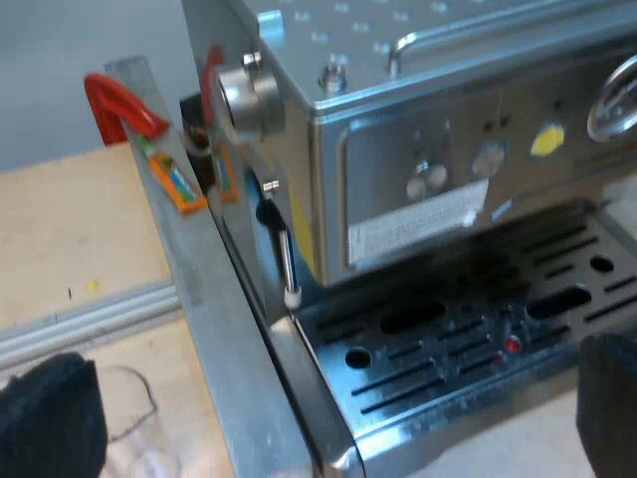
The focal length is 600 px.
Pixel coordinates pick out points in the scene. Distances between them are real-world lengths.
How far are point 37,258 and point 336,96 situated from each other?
480 mm

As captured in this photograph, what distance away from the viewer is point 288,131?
247 millimetres

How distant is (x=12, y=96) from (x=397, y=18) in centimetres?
77.8

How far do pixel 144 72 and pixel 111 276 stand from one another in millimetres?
269

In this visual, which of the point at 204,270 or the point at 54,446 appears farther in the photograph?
the point at 204,270

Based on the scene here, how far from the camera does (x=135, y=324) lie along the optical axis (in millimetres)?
527

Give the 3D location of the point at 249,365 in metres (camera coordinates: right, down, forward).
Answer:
(-0.058, 0.084, 0.451)

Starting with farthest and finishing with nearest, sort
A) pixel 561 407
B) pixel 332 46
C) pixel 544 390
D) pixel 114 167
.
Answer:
pixel 114 167, pixel 561 407, pixel 544 390, pixel 332 46

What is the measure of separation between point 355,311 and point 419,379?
2.93 inches

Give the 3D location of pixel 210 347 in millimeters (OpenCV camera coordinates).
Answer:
(-89, 71, 462)

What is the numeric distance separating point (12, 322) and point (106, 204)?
15.6 cm

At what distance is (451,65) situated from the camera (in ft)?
0.72

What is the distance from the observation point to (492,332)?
1.505ft

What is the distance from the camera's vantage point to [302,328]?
464mm

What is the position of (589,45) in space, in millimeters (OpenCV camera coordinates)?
(103, -82, 239)

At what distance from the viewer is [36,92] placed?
0.86 m

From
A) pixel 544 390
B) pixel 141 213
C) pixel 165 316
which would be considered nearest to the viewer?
pixel 544 390

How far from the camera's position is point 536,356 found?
1.461 feet

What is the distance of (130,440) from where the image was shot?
0.35 meters

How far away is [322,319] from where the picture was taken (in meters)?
0.47

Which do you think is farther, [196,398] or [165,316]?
[165,316]

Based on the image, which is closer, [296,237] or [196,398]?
[296,237]

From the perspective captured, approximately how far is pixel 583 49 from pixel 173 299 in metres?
0.39
